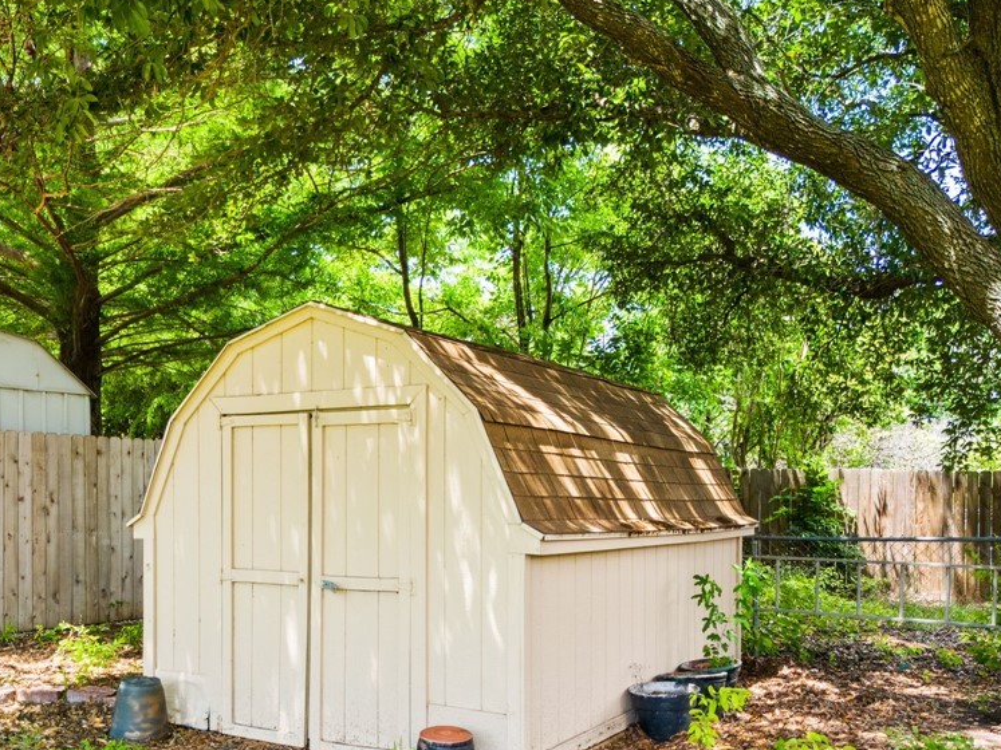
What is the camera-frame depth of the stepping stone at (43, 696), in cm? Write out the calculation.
Edge pixels: (15, 694), (63, 694)
Real span across the view ~ 35.6 cm
Apparent span = 63 - 15 = 48 px
Focal length ~ 880 px
Depth = focal length * real span / apparent span = 880 * 35.6 / 48 = 652.7 cm
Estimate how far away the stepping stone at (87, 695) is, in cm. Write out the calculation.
Edge pixels: (64, 694), (114, 695)
Real span across the view ~ 37.2 cm
Apparent span = sqrt((114 - 64)**2 + (695 - 694)**2) = 50 px
Depth = focal length * real span / apparent span = 880 * 37.2 / 50 = 654.7 cm
